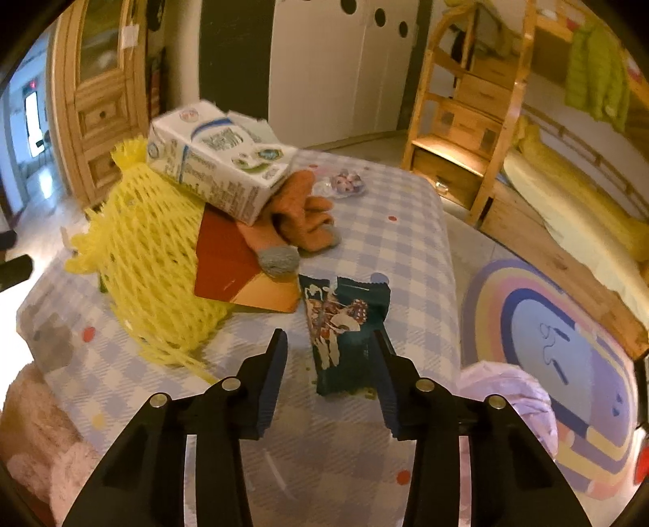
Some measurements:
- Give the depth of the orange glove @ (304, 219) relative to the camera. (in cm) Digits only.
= 17.8
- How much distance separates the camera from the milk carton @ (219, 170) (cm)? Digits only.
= 13.5
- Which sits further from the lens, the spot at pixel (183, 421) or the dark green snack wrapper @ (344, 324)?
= dark green snack wrapper @ (344, 324)
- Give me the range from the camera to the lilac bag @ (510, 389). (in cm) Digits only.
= 30.2
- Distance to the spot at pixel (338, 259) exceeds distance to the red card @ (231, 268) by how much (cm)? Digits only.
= 6.1
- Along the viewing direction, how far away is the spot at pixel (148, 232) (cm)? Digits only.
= 11.9
